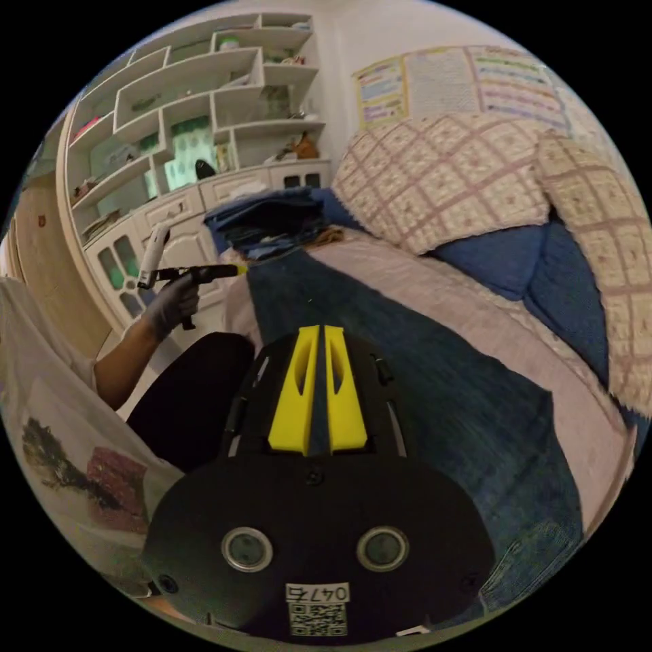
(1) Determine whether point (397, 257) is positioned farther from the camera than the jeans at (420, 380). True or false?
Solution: True
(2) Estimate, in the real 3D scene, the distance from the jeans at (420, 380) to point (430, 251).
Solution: 625 mm
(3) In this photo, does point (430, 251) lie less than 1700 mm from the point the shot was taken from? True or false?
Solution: True
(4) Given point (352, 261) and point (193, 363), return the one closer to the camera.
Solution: Point (193, 363)
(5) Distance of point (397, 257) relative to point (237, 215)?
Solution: 697 mm
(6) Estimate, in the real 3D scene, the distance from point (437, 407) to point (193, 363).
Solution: 493 mm
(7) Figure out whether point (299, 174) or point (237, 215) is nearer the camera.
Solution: Point (237, 215)
